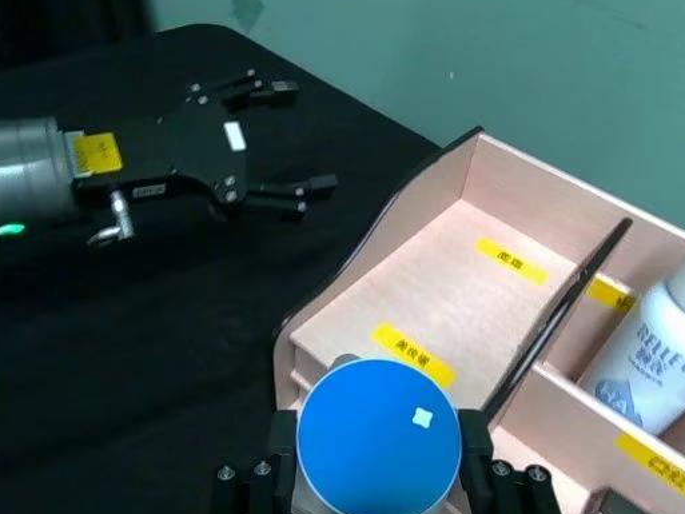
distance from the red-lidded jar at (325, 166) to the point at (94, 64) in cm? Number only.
No red-lidded jar in this image
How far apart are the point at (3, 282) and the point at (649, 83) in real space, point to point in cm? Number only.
52.6
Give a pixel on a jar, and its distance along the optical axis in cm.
(381, 441), 15.1 centimeters
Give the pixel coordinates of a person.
Not in frame
